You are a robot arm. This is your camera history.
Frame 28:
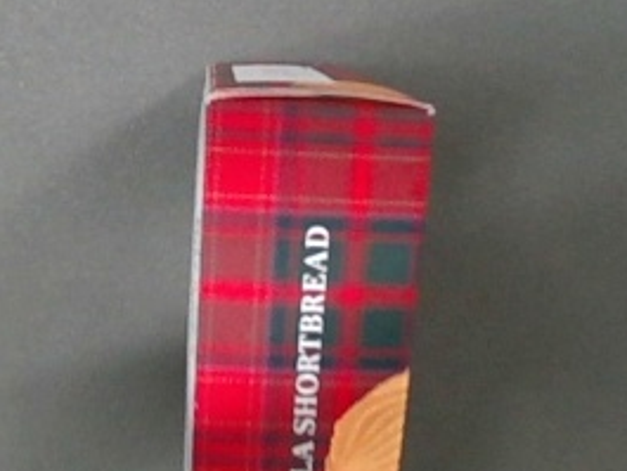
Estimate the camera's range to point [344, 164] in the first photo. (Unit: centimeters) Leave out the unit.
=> 16
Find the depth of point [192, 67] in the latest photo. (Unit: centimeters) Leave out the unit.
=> 25
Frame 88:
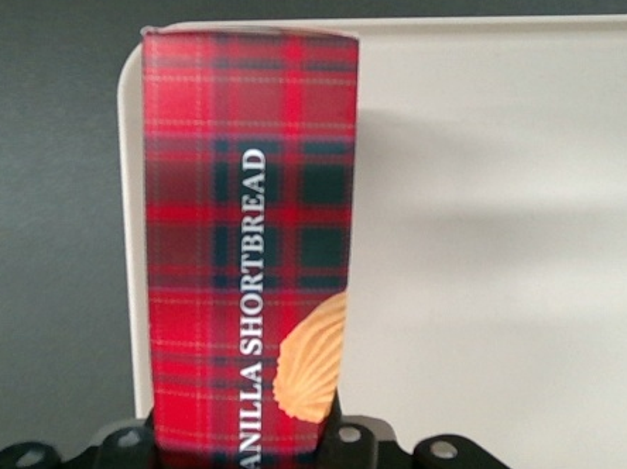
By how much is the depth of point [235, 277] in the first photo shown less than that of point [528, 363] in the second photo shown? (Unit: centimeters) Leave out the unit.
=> 13
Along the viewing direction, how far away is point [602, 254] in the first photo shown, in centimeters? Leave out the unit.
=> 28
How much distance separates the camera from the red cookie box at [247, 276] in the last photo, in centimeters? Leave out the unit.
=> 11
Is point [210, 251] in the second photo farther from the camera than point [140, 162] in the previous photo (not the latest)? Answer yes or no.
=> No.
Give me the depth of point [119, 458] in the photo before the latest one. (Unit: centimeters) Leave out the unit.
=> 28
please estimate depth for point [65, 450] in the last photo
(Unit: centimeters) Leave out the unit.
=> 27
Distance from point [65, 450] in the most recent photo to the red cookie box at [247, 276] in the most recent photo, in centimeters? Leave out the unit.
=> 23
